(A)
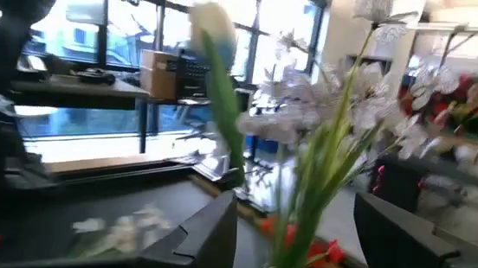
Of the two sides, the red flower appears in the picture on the right.
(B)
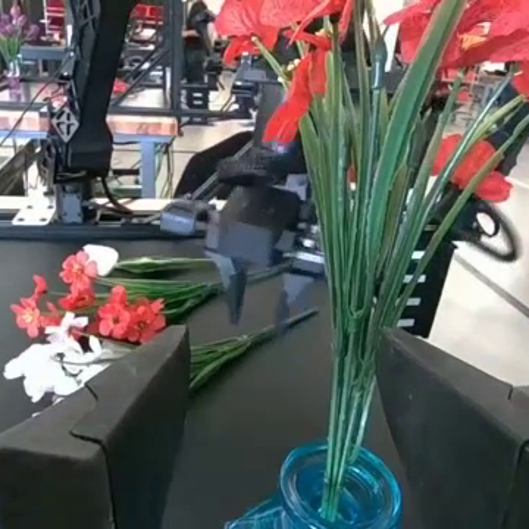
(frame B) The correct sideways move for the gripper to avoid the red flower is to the right.
